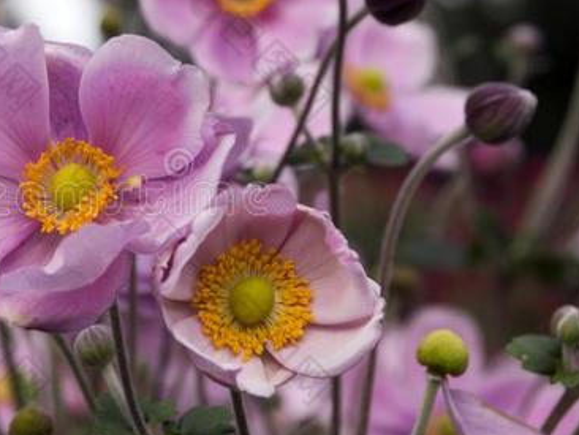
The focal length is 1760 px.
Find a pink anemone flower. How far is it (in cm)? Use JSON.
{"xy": [268, 293], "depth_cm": 32.1}
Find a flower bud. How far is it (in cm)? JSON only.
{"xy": [499, 111], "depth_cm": 35.0}
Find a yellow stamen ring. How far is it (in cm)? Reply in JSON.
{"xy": [252, 299], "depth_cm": 31.7}
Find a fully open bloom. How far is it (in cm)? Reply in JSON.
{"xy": [54, 171], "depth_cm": 33.3}
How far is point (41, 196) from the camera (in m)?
0.332
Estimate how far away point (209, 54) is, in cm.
39.2
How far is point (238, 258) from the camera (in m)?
0.320
